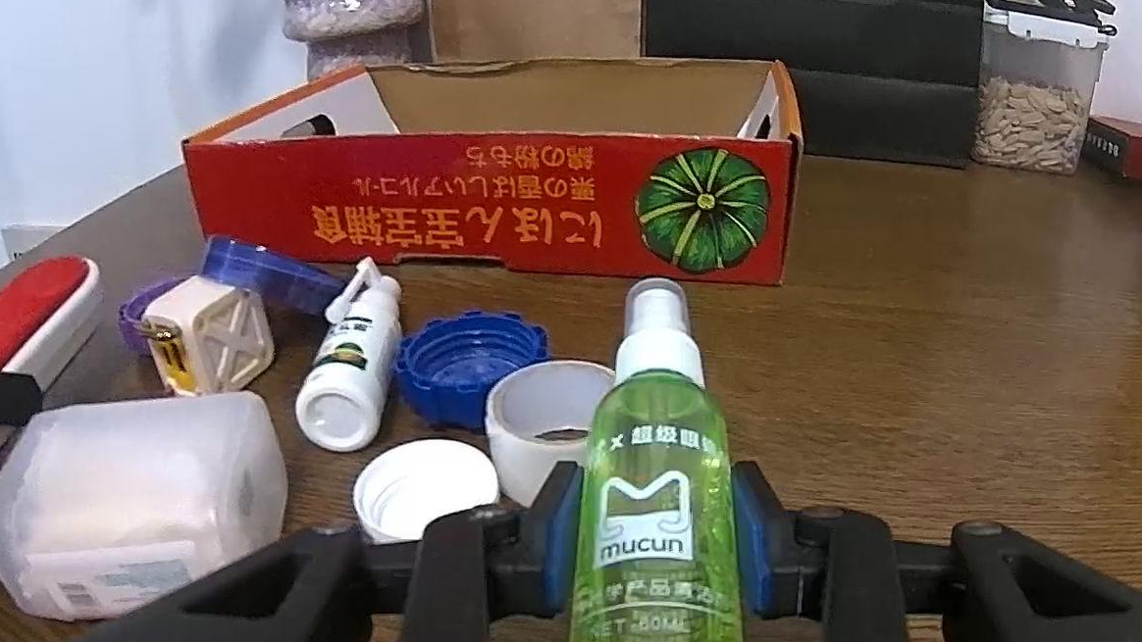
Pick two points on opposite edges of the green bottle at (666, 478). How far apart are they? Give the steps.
Actual size ≈ 2.6 cm
Edge pixels: (584, 478), (729, 478)
Apparent size = 729 − 584 = 145 px
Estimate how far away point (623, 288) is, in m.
0.33
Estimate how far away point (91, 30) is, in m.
0.70
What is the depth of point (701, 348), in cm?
28.3
